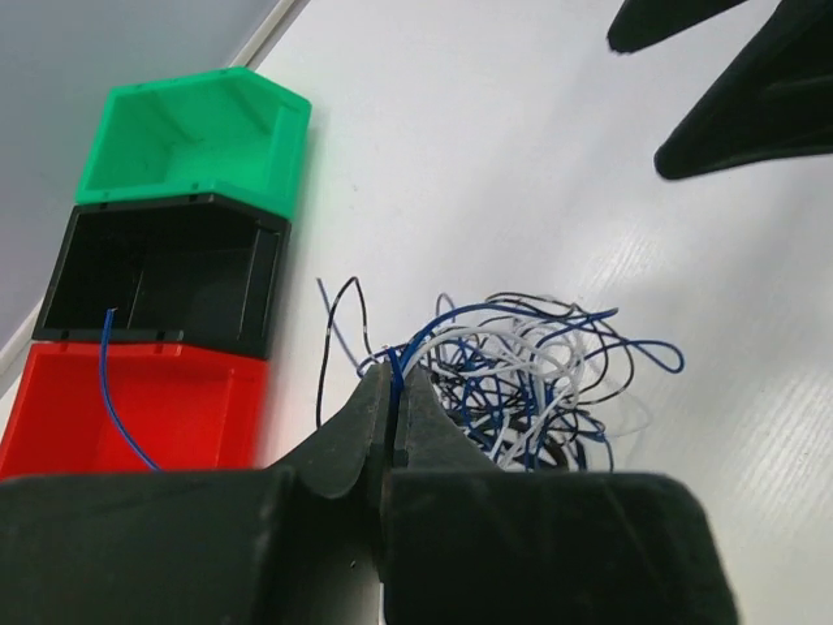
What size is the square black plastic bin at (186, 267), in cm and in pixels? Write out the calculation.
Physical size ~ 18.3 cm
Edge pixels: (57, 261), (279, 279)
Apparent size = sqrt((279 - 57)**2 + (279 - 261)**2) = 223 px
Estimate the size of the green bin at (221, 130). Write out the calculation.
Physical size ~ 18.4 cm
Edge pixels: (97, 131), (304, 146)
Apparent size = sqrt((304 - 97)**2 + (146 - 131)**2) = 208 px
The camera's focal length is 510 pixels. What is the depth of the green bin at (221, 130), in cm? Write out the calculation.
Distance = focal length * physical size / apparent size = 510 * 18.4 / 208 = 45.1 cm
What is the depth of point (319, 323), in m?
0.421
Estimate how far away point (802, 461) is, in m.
0.305
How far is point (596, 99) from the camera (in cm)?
41.8
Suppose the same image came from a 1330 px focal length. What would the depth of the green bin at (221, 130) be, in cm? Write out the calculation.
Distance = focal length * physical size / apparent size = 1330 * 18.4 / 208 = 117.7 cm
